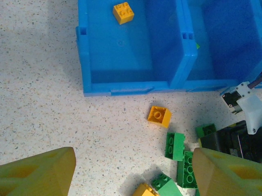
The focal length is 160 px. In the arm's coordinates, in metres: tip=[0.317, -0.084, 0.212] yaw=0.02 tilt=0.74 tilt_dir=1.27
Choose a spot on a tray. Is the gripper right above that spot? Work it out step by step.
Tray: at (131, 88)
Where the gripper would land: (102, 141)
Offset right in the picture ~ 0.037 m
Offset up in the picture ~ 0.085 m
Picture right, in the arm's axes = (cos(yaw), sin(yaw)) = (cos(0.02), sin(0.02)) = (1.000, 0.020)
Picture up, in the arm's axes = (-sin(yaw), cos(yaw)) = (-0.020, 1.000)
Move = offset right * picture right + offset up * picture up = 0.037 * (1.000, 0.020) + 0.085 * (-0.020, 1.000) = (0.035, 0.086) m
Target = tip + move = (0.317, -0.084) + (0.035, 0.086) = (0.352, 0.002) m
Distance to move = sqrt(0.035**2 + 0.086**2) = 0.093 m
Lined up (within 0.02 m)? 0.093 >= 0.02, so no
